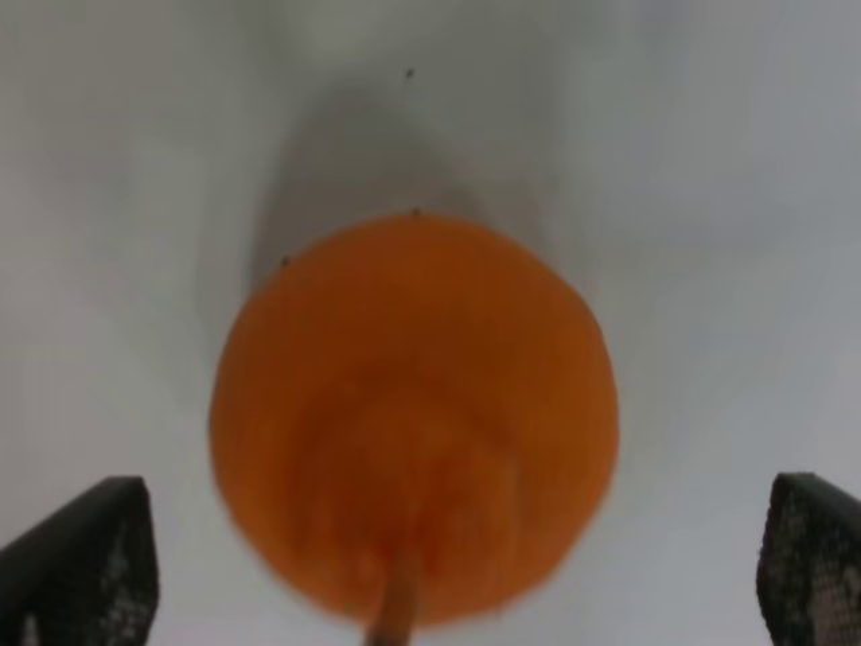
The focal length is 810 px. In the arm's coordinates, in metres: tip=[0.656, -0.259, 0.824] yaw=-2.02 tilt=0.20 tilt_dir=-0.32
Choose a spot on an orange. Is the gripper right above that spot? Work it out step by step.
Orange: pixel (413, 420)
Spot straight below the gripper: (457, 492)
Error right in the image ≈ -0.007 m
Error up in the image ≈ 0.011 m
Image right, in the arm's axes = (cos(yaw), sin(yaw)) = (cos(-2.02), sin(-2.02)) = (-0.434, -0.901)
Image up, in the arm's axes = (-sin(yaw), cos(yaw)) = (0.901, -0.434)
Move = error right × image right + error up × image up = -0.007 × (-0.434, -0.901) + 0.011 × (0.901, -0.434) = (0.013, 0.002) m
New position = tip + move = (0.656, -0.259) + (0.013, 0.002) = (0.669, -0.257) m
Length of the move = √(0.013² + 0.002²) = 0.013 m
Lined up (within 0.02 m)? 0.013 < 0.02, so yes
